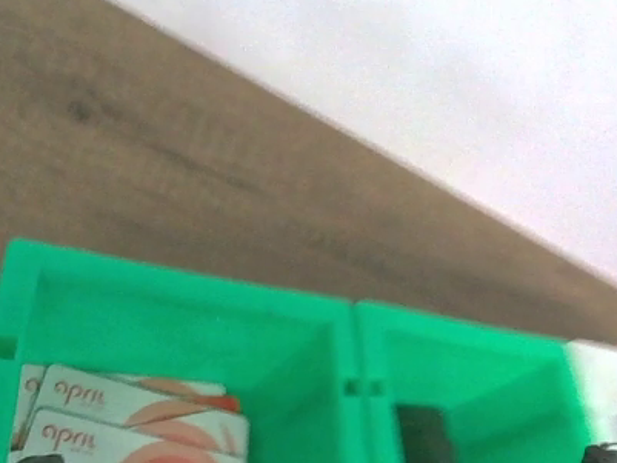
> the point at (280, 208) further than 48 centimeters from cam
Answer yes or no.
no
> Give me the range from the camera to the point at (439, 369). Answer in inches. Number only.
10.6
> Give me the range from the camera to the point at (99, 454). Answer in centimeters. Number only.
22.5
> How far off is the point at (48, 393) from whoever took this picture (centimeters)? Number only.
22.9
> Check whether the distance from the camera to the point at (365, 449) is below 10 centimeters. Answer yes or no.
no
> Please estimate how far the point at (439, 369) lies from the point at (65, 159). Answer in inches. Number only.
8.0
